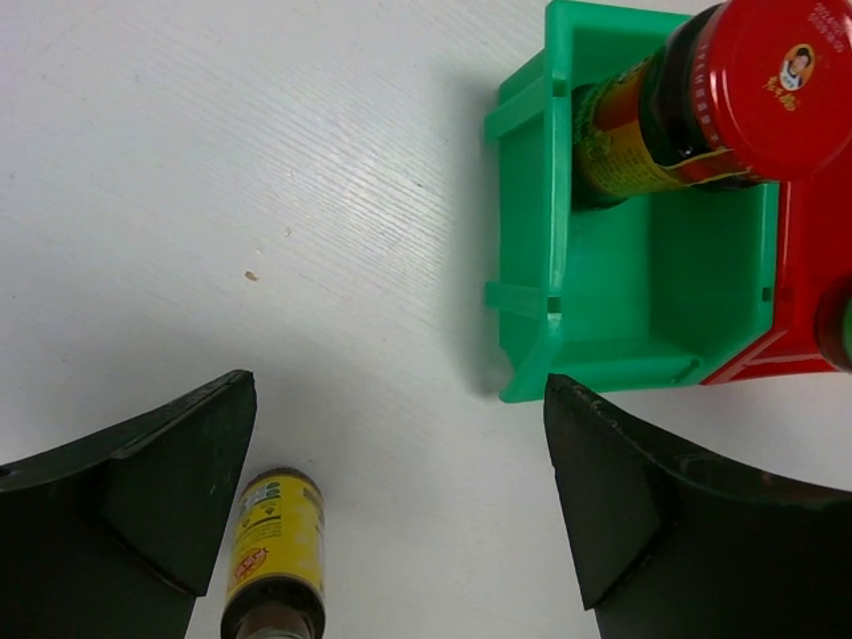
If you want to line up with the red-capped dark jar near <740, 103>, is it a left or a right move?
right
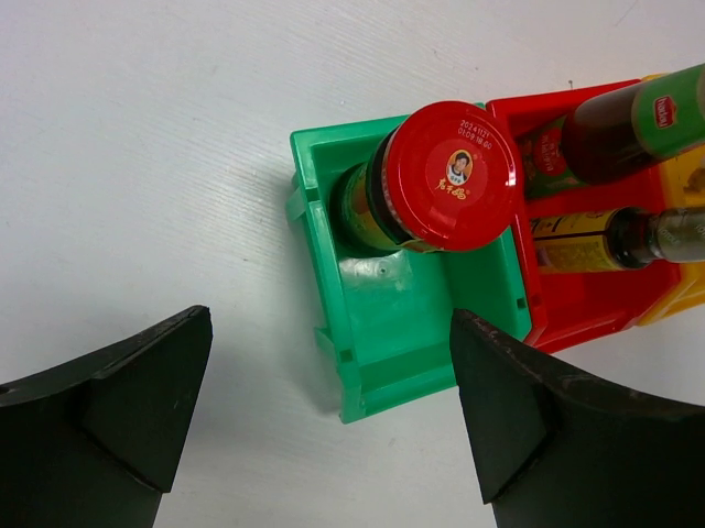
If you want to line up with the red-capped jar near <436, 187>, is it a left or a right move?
right
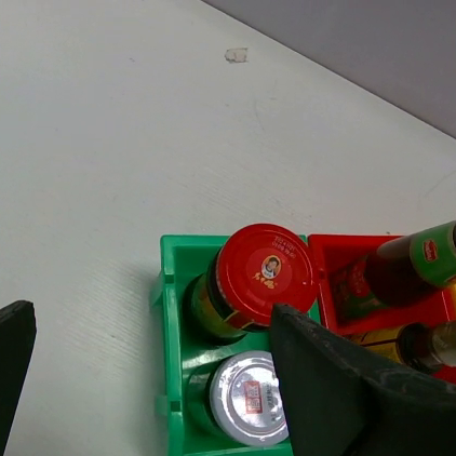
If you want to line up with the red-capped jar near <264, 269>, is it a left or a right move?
right
